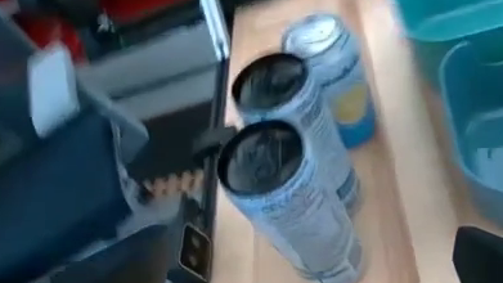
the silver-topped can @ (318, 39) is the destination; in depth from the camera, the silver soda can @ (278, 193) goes farther
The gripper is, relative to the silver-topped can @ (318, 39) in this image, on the left.
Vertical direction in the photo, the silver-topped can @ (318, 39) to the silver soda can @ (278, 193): down.
